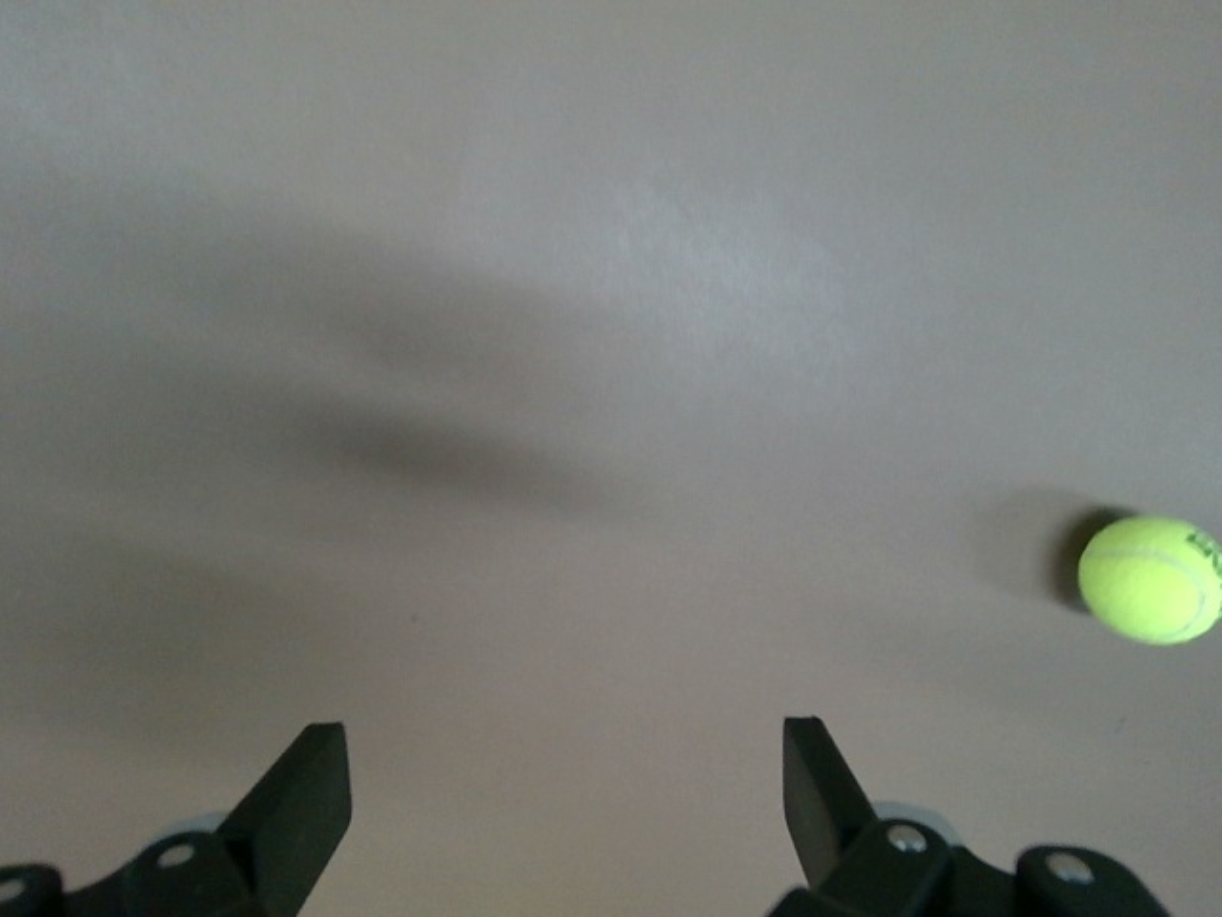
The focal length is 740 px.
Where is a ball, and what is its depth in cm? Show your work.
Position in the image: (1146, 575)
Endpoints: (1149, 516), (1149, 644)
Size in the image = 644 - 516 = 128 px
Physical size ≈ 6.6 cm
Depth = focal length · physical size / size in the image = 740 · 6.6 / 128 = 38.2 cm
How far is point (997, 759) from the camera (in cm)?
44.4
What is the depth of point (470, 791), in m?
0.432
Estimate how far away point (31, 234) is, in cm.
34.6
